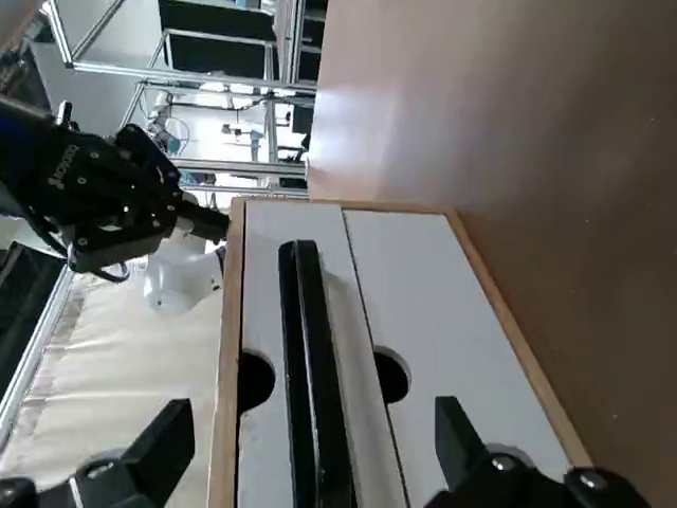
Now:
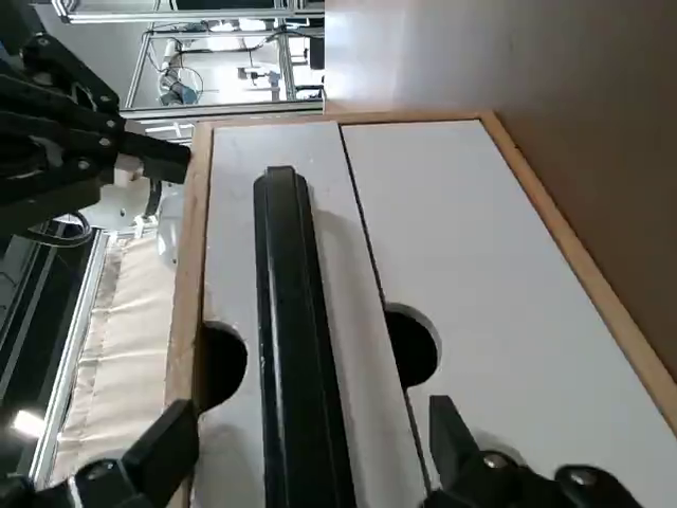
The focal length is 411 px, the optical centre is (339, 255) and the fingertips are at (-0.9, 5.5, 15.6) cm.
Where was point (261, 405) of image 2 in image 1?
[287, 408]
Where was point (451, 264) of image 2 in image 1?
[419, 320]
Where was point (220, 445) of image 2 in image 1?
[258, 433]
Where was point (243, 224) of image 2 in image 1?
[271, 278]
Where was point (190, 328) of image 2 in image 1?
[235, 351]
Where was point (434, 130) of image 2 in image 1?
[411, 220]
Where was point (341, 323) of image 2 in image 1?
[342, 355]
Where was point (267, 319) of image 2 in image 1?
[295, 348]
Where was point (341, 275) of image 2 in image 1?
[342, 321]
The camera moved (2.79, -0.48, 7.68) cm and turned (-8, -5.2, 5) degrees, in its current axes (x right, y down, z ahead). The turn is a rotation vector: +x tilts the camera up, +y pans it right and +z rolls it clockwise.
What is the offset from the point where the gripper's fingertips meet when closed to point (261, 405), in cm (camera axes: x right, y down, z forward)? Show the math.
In image 1: (287, 408)
Lens distortion: small
Without the rotation = (287, 408) rotated by (8, 5.2, -5) degrees = (336, 347)
Disparity in x = 336 − 261 = 75 px
Pixels from centre = 336 − 339 = -3 px
Depth = (focal length × move right − pixels from centre × move ahead) ÷ disparity = (411 × 2.79 − (-3) × 7.68) ÷ 75 = (1146.69 − (-23.04)) ÷ 75 = 1169.73 ÷ 75 = 15.6 cm
Right of the camera = (x − centre x) × depth ÷ focal length = (261 − 339) × 15.6 ÷ 411 = -3.0 cm
Down from the camera = (y − centre y) × depth ÷ focal length = (405 − 255) × 15.6 ÷ 411 = 5.7 cm
From the fingertips = (right, down, depth) − fingertips = (-3.0, 5.7, 15.6) − (-0.9, 5.5, 15.6) = (-2.1, 0.2, 0.0) cm
Would the fingertips close on that exact spot? maybe
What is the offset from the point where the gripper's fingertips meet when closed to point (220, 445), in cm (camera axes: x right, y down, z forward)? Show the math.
In image 1: (258, 433)
Lens distortion: small
Without the rotation = (258, 433) rotated by (8, 5.2, -5) degrees = (312, 371)
Disparity in x = 312 − 220 = 92 px
Pixels from centre = 312 − 339 = -27 px
Depth = (focal length × move right − pixels from centre × move ahead) ÷ disparity = (411 × 2.79 − (-27) × 7.68) ÷ 92 = (1146.69 − (-207.36)) ÷ 92 = 1354.05 ÷ 92 = 14.7 cm
Right of the camera = (x − centre x) × depth ÷ focal length = (220 − 339) × 14.7 ÷ 411 = -4.3 cm
Down from the camera = (y − centre y) × depth ÷ focal length = (445 − 255) × 14.7 ÷ 411 = 6.8 cm
From the fingertips = (right, down, depth) − fingertips = (-4.3, 6.8, 14.7) − (-0.9, 5.5, 15.6) = (-3.4, 1.3, -0.9) cm
Would the fingertips close on that exact spot? maybe
